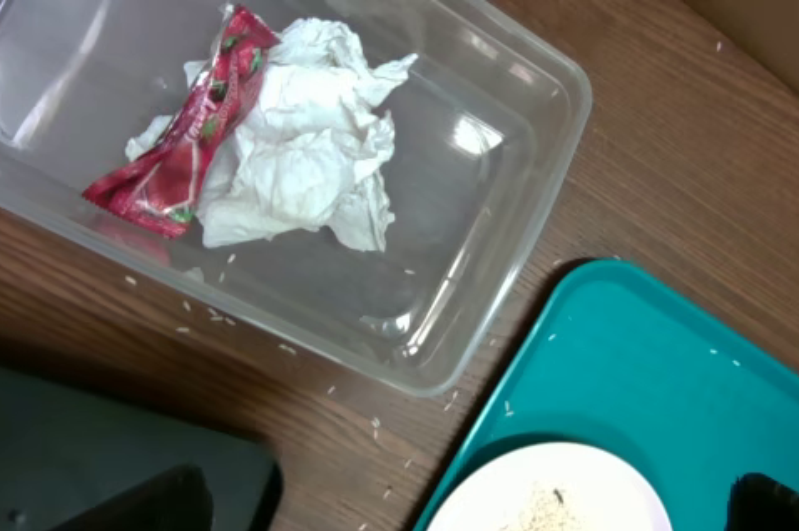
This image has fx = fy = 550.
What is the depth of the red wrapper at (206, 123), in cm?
30.2
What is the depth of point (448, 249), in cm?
36.2
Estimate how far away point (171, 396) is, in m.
0.329
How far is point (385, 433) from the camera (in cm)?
35.9
